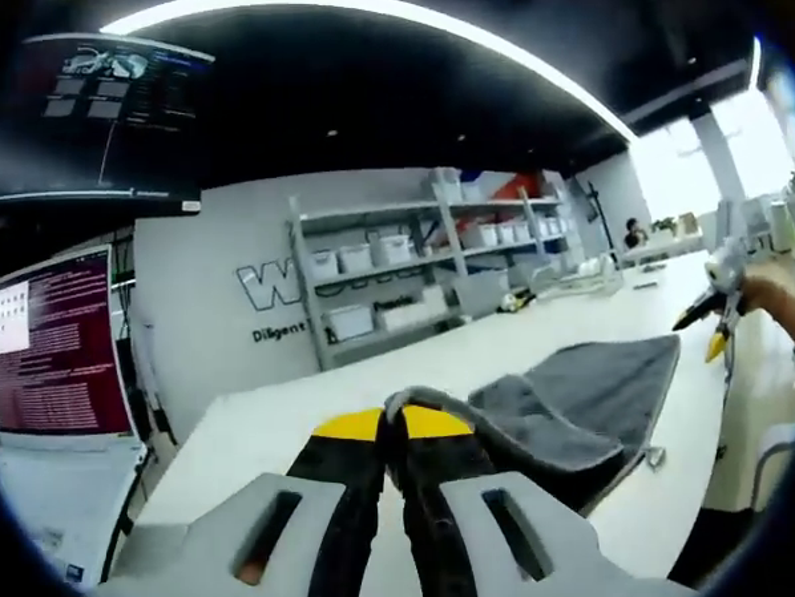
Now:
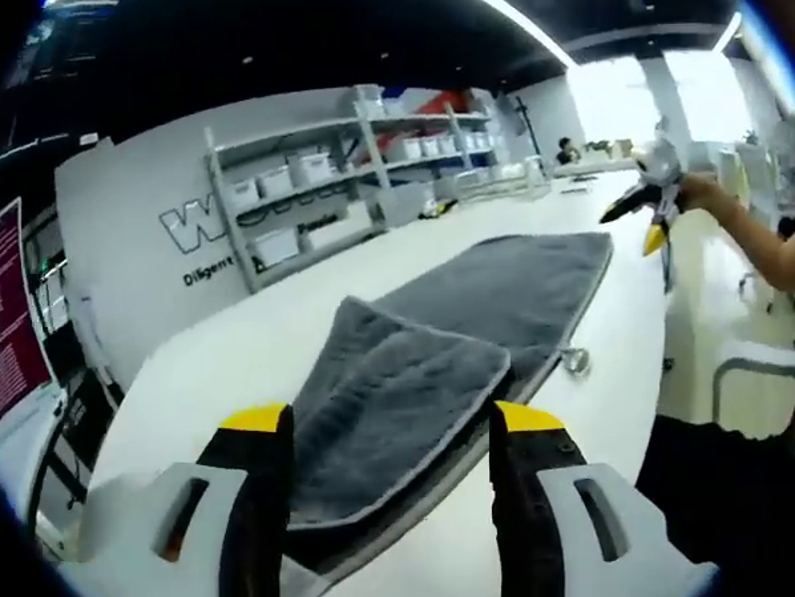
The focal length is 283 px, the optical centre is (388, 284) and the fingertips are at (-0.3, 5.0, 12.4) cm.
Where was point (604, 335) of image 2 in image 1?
[675, 433]
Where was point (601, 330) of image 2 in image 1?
[673, 429]
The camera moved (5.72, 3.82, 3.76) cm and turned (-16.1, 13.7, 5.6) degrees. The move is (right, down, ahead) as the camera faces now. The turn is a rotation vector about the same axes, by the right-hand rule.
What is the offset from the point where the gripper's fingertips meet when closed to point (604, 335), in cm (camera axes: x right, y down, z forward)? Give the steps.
In image 1: (675, 433)
Lens distortion: too large to triangulate
Depth: about 20.9 cm
Right of the camera: about 20.6 cm
Down from the camera: about 4.9 cm
Offset = (right, down, depth) - fingertips = (20.6, 4.9, 20.9) - (-0.3, 5.0, 12.4) = (20.9, -0.1, 8.5) cm
Would the fingertips close on that exact spot? no
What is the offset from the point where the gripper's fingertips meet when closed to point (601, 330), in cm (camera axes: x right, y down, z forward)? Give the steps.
In image 1: (673, 429)
Lens distortion: too large to triangulate
Depth: about 21.7 cm
Right of the camera: about 20.9 cm
Down from the camera: about 4.6 cm
Offset = (right, down, depth) - fingertips = (20.9, 4.6, 21.7) - (-0.3, 5.0, 12.4) = (21.2, -0.4, 9.3) cm
Would the fingertips close on that exact spot? no
